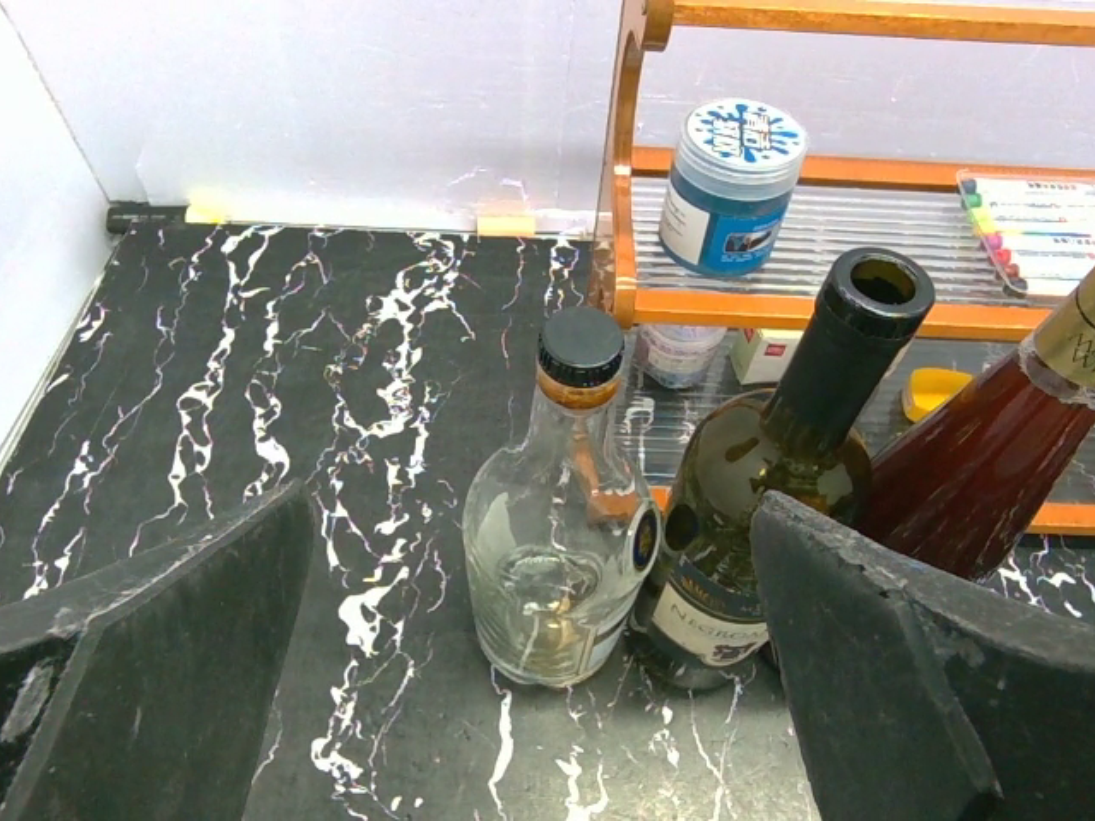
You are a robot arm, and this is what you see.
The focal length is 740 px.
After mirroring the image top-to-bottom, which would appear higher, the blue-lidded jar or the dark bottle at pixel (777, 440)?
the dark bottle
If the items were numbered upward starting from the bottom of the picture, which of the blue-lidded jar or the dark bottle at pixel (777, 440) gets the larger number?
the blue-lidded jar
